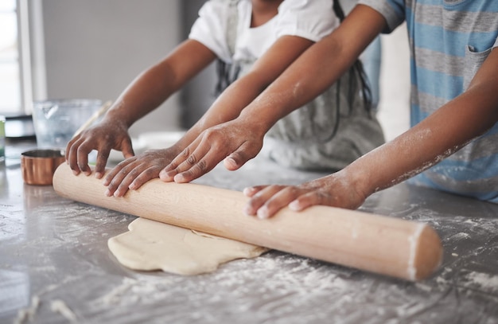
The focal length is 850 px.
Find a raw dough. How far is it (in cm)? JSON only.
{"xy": [176, 248], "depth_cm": 91.9}
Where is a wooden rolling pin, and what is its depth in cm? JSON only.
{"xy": [276, 230], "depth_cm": 88.2}
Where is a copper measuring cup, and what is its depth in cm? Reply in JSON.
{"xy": [40, 165], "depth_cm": 120.2}
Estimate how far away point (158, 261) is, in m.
0.882
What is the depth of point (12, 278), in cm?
86.0
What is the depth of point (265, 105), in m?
1.066
